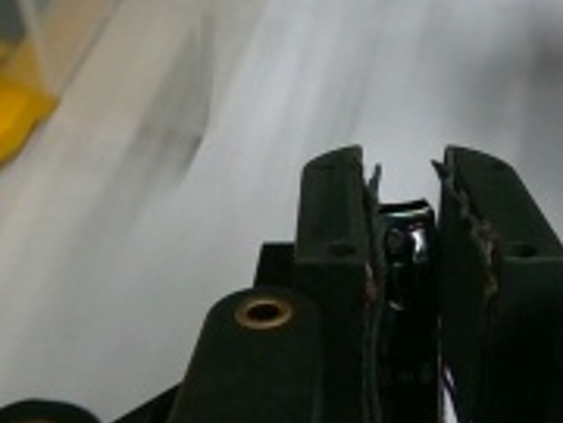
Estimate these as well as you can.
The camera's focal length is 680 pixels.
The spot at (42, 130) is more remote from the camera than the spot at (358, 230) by 8.8 inches.
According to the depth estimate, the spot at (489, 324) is 3.0 inches from the camera.
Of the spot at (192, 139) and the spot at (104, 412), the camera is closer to the spot at (104, 412).
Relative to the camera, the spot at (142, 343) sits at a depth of 10.1 inches.
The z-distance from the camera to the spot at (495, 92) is 13.3 inches.
